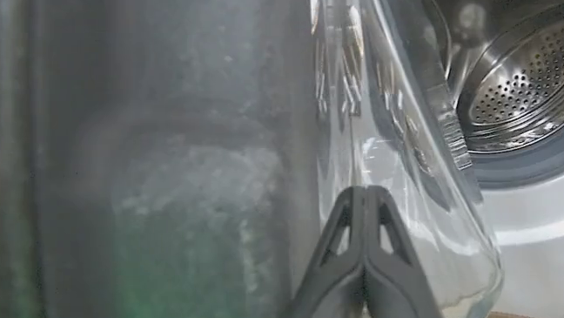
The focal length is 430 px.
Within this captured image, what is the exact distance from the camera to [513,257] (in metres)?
0.529

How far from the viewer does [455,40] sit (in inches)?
31.46

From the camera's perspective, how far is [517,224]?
52.7 cm

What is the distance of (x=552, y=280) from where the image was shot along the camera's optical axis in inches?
20.78

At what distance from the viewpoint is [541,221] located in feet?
1.684

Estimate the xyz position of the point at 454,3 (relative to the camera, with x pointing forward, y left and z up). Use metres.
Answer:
(0.776, -0.325, 0.299)

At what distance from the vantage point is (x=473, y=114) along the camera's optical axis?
83.3cm

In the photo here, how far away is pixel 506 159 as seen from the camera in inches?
20.55

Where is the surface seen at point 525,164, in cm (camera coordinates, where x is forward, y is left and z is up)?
(50.1, -31.0, -0.6)

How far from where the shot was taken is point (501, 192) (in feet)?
1.706

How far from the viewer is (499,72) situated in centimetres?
78.6

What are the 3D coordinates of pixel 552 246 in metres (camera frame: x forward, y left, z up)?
(0.508, -0.358, -0.119)
